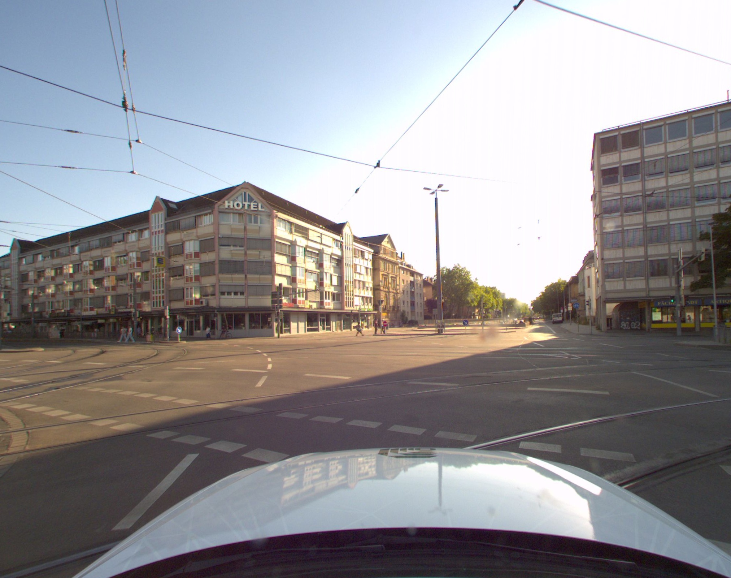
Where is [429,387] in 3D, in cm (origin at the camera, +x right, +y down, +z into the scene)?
(145, 219, 763)

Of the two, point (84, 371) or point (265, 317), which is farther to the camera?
point (265, 317)

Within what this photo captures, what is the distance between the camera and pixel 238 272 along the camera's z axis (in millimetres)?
46473

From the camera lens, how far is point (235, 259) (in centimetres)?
4635

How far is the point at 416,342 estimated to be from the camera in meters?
23.2

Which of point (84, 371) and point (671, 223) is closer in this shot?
point (84, 371)

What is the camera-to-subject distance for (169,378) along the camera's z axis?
1038cm

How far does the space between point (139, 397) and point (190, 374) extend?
3310 mm

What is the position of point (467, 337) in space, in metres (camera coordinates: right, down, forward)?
(8.09, 3.79, 26.63)

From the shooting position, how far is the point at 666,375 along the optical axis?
773 cm

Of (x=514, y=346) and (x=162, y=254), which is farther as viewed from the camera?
(x=162, y=254)

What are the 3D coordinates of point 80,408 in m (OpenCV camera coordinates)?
(-5.27, 2.23, 7.00)

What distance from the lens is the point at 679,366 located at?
910 cm

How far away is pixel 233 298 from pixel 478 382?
42538 millimetres

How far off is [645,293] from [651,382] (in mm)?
30723

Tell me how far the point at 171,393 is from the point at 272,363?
511 centimetres

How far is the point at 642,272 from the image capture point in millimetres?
30439

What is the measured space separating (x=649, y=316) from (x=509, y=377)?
1236 inches

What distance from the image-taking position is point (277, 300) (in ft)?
145

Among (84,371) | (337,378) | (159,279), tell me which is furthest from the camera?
(159,279)

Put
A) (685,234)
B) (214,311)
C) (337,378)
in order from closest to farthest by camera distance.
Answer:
1. (337,378)
2. (685,234)
3. (214,311)

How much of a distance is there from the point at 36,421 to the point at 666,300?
3864 centimetres

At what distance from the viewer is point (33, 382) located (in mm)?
10951
